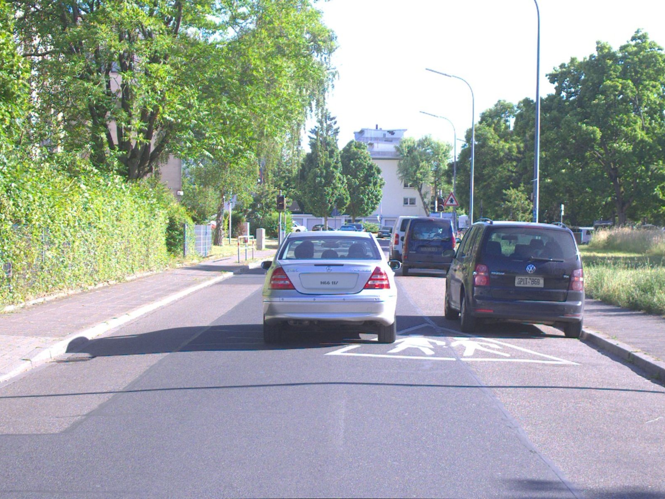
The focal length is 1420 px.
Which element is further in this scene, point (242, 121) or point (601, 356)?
point (242, 121)

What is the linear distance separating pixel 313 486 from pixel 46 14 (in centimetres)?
3212

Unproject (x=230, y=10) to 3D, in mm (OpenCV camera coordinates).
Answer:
(-3172, -7426, 44479)

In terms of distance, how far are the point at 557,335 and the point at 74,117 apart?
79.8 feet

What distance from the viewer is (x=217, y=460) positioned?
9.35 meters

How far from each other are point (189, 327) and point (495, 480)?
13.0 m

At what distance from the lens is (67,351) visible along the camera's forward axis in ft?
57.2

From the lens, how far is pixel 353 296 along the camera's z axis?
16816 millimetres

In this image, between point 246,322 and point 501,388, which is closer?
point 501,388

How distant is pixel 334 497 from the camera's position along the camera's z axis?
26.6 ft

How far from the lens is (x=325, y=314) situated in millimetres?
16758

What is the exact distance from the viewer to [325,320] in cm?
1677

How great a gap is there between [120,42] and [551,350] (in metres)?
20.6

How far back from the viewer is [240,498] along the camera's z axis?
8064 millimetres

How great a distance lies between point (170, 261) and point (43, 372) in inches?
1017

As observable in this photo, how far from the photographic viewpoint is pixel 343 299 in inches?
662

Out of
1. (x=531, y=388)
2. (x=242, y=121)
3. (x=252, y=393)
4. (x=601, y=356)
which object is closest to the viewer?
(x=252, y=393)

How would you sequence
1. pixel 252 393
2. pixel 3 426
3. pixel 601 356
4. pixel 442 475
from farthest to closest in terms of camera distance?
1. pixel 601 356
2. pixel 252 393
3. pixel 3 426
4. pixel 442 475

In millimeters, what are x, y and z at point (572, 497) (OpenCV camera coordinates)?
(1416, 1454, 8420)

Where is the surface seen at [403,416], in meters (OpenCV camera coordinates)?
(0.58, 1.34, 11.50)

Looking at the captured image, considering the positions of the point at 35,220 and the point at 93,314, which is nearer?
the point at 93,314

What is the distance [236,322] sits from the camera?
73.5 feet

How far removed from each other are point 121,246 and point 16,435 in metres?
22.7
